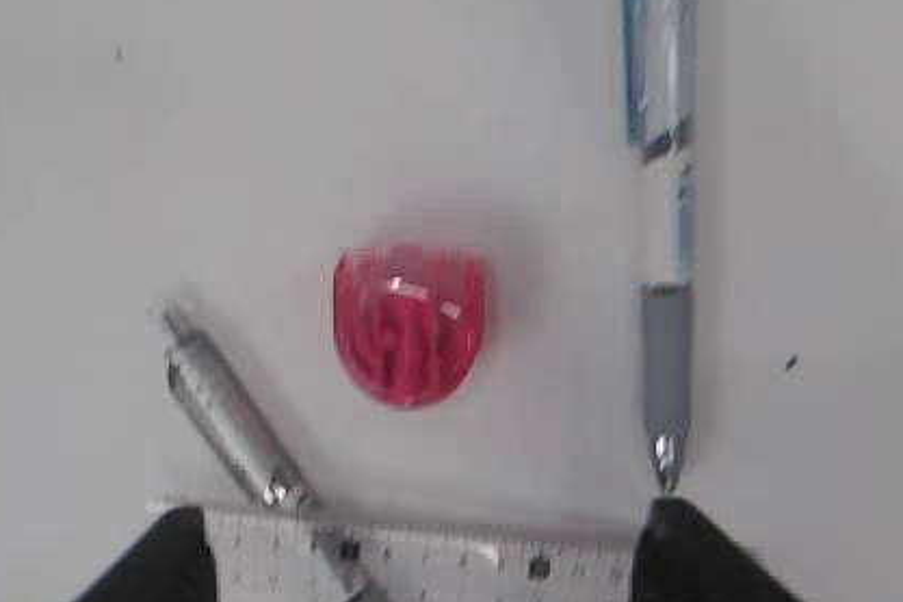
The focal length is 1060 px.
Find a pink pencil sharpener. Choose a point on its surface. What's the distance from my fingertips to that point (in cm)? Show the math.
Where the fingertips would meet: at (416, 532), depth ≈ 12.1 cm
Pink pencil sharpener: at (412, 325), depth ≈ 25.9 cm
Ahead = object depth − fingertip depth = 25.9 − 12.1 = 13.8 cm
Right of the fingertips ≈ -0.2 cm
Down from the fingertips ≈ -2.1 cm
Straight-line distance = √(ahead² + right² + down²) = √(13.8² + (-0.2)² + (-2.1)²) = 14.0 cm
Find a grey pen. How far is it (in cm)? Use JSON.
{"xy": [297, 514], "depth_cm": 28.4}
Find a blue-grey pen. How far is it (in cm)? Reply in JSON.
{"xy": [661, 230], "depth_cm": 25.2}
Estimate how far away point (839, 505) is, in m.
0.27
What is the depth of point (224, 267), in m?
0.28
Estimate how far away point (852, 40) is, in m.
0.25
